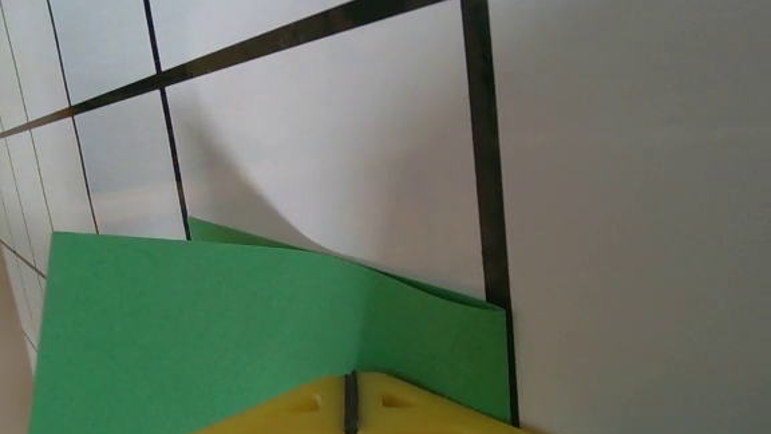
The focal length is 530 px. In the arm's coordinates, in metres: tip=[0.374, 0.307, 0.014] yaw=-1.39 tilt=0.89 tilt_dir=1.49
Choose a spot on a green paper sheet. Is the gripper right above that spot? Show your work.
Green paper sheet: at (169, 335)
Spot straight below the gripper: (373, 393)
Offset right in the picture ≈ -0.045 m
Offset up in the picture ≈ 0.001 m
Picture right, in the arm's axes = (cos(yaw), sin(yaw)) = (cos(-1.39), sin(-1.39)) = (0.180, -0.984)
Picture up, in the arm's axes = (-sin(yaw), cos(yaw)) = (0.984, 0.180)
Move = offset right × picture right + offset up × picture up = -0.045 × (0.180, -0.984) + 0.001 × (0.984, 0.180) = (-0.007, 0.044) m
Goal = tip + move = (0.374, 0.307) + (-0.007, 0.044) = (0.367, 0.351) m
Length of the move = √((-0.007)² + 0.044²) = 0.045 m
Lined up (within 0.02 m)? 0.045 ≥ 0.02, so no
